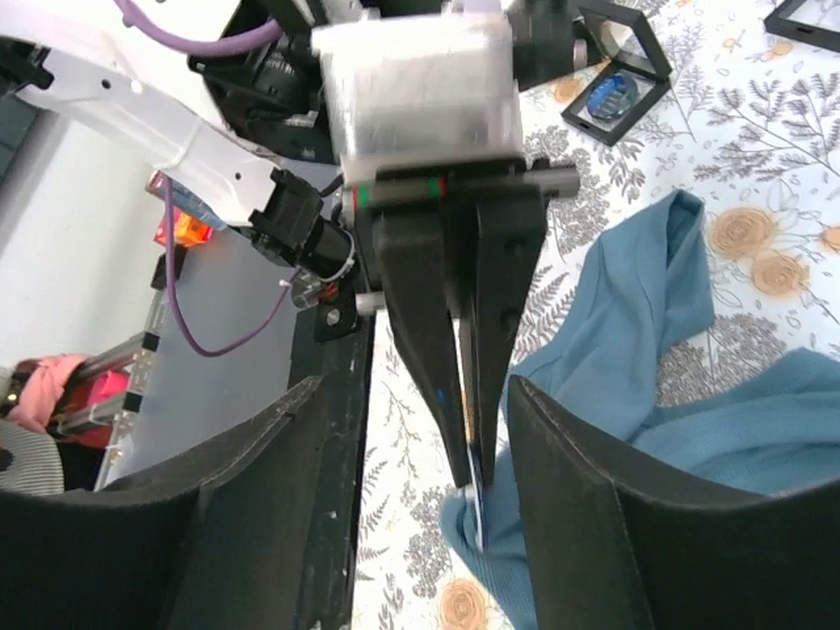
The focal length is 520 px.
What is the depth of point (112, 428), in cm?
88.4
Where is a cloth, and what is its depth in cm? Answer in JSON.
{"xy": [42, 393], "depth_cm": 94.5}
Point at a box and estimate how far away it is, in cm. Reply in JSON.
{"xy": [634, 79], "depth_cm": 44.6}
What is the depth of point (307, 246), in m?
0.56
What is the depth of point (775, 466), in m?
0.27
